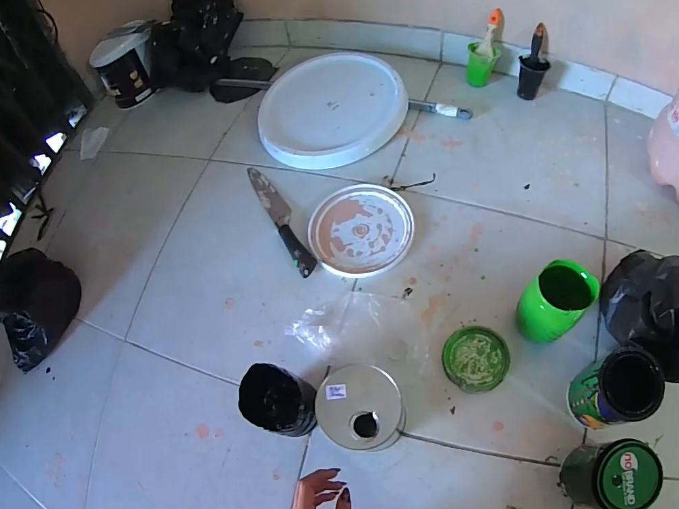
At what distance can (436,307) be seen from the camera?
624 millimetres

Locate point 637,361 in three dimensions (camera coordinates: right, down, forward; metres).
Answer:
(0.369, 0.131, 0.416)

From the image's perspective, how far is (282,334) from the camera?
64.7 centimetres

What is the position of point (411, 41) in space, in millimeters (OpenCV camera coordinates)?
(136, -503, 885)

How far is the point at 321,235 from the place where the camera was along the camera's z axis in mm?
713

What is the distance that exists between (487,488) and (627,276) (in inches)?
14.75

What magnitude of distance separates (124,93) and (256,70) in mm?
398

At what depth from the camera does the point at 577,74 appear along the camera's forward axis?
0.758 m

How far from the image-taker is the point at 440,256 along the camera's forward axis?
0.667m

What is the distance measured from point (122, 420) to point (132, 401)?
3.9 cm

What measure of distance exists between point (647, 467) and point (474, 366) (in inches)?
11.33

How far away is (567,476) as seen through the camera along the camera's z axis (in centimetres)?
45.9

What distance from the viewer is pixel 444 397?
562 millimetres

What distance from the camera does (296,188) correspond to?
0.767 meters

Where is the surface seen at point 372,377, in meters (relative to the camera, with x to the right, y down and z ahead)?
(0.036, 0.140, 0.466)

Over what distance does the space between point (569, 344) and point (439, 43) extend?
716mm

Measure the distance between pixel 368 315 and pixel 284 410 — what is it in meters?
0.189

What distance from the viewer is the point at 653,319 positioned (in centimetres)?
42.6
